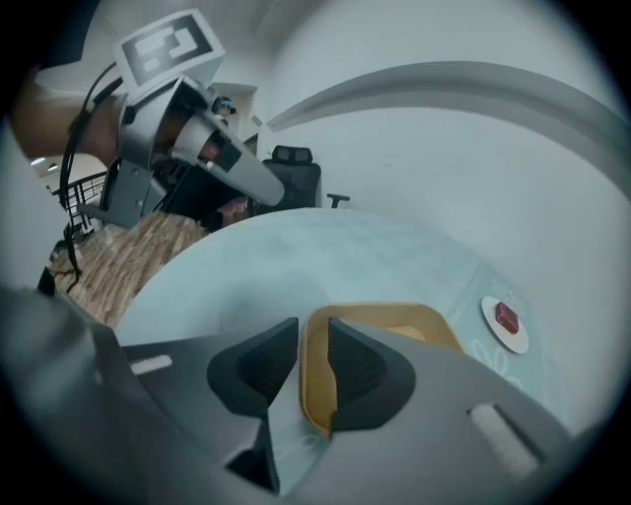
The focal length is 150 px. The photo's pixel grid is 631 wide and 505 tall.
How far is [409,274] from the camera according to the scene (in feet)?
0.92

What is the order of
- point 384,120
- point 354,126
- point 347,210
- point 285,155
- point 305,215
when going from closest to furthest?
point 305,215 < point 347,210 < point 384,120 < point 354,126 < point 285,155

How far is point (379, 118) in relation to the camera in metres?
0.70

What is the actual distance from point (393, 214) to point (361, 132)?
1.997 feet

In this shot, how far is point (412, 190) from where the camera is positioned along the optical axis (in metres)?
0.67

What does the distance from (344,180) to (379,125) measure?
17.80 inches

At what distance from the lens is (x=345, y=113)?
0.89 metres

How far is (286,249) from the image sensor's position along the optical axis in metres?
0.31

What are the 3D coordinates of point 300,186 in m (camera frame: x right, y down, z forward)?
(-0.141, -0.559, 1.277)

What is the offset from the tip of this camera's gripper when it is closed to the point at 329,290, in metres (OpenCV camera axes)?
(0.029, 0.012, 0.121)

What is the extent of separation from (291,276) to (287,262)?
1.51 inches

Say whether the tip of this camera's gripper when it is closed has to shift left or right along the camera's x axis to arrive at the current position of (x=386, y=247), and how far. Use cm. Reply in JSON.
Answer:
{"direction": "right", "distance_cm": 19.5}

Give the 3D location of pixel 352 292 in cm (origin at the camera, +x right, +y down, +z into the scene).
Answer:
(5.8, 6.9, 22.8)

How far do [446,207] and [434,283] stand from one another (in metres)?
0.52

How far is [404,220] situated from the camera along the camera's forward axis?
73.7 cm

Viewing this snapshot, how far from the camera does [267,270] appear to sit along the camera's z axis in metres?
0.25

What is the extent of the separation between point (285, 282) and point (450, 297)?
12.52 inches

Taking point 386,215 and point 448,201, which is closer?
point 448,201

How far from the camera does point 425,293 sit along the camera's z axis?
0.775 ft

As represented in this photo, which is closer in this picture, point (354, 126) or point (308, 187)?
point (354, 126)

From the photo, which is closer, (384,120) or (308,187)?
(384,120)

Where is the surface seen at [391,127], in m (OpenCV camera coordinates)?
(0.435, -0.696, 0.660)

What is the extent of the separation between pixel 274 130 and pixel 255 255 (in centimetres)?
275.7

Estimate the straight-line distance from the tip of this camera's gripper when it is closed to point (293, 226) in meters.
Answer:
0.33

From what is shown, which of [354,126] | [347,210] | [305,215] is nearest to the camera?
[305,215]

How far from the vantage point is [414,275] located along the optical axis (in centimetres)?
27.9
